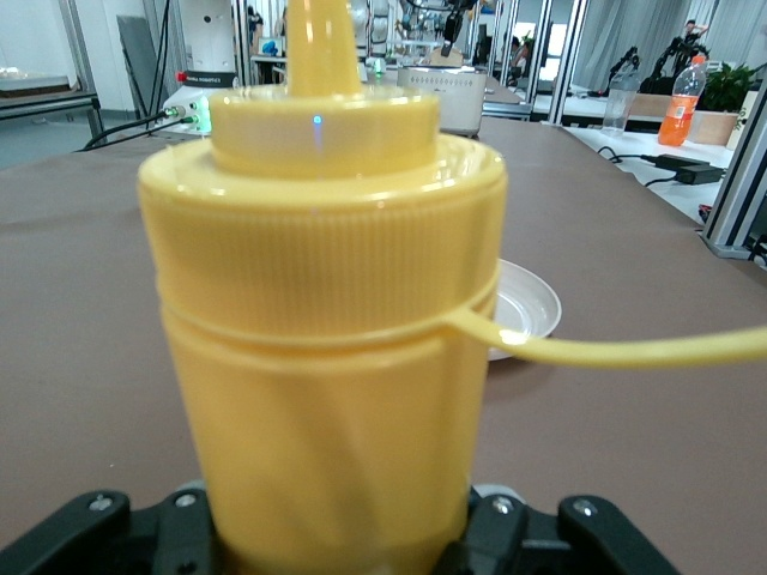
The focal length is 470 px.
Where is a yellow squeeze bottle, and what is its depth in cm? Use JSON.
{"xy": [320, 232], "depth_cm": 6.5}
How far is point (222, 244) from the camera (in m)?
0.067
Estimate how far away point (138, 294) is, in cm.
45.2
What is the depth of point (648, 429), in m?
0.319
